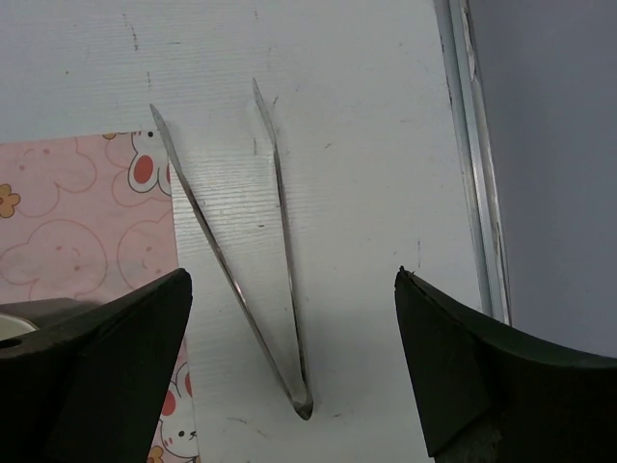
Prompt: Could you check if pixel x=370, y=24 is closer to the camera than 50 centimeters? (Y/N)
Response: Y.

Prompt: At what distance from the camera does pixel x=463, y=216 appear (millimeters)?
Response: 352

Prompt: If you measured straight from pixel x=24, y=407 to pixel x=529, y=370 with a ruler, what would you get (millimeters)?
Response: 84

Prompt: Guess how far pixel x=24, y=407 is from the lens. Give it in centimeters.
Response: 6.3

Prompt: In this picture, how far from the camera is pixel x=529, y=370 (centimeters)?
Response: 6.1

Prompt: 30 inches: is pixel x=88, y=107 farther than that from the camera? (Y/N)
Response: N.

